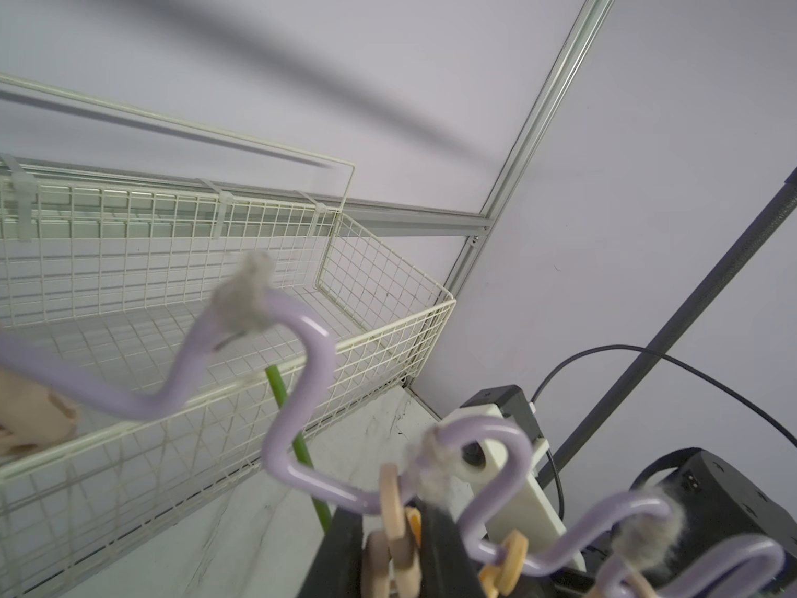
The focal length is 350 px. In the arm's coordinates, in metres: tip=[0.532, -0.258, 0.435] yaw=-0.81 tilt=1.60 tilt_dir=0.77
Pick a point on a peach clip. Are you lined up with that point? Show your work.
Peach clip: at (396, 547)
Spot straight below the gripper: (395, 508)
Gap right in the picture: about -0.003 m
Gap up in the picture: about -0.016 m
Picture right, in the arm's axes = (cos(yaw), sin(yaw)) = (cos(-0.81), sin(-0.81)) = (0.689, -0.724)
Picture up, in the arm's axes = (-sin(yaw), cos(yaw)) = (0.724, 0.689)
Move = gap right * picture right + gap up * picture up = -0.003 * (0.689, -0.724) + (-0.016) * (0.724, 0.689) = (-0.014, -0.009) m
Goal = tip + move = (0.532, -0.258) + (-0.014, -0.009) = (0.518, -0.267) m
Length of the move = sqrt((-0.014)^2 + (-0.009)^2) = 0.017 m
Lined up (within 0.02 m)? 0.017 < 0.02, so yes
